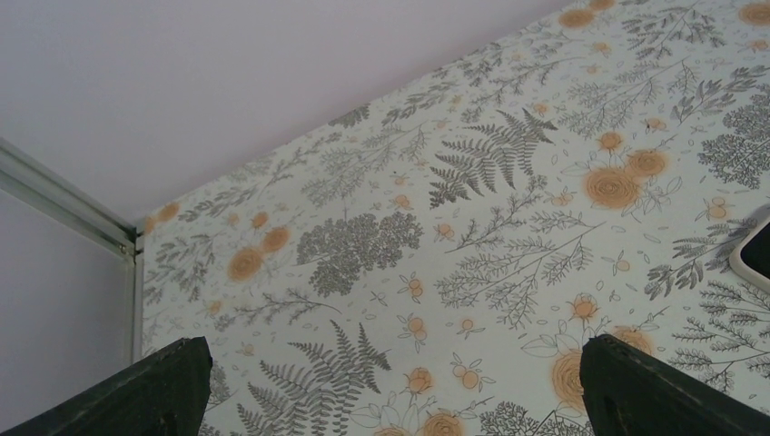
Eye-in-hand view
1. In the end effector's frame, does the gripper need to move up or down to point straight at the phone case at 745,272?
Down
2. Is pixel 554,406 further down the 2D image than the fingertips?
Yes
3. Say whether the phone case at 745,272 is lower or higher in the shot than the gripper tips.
Higher
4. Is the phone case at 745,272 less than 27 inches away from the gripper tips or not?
Yes
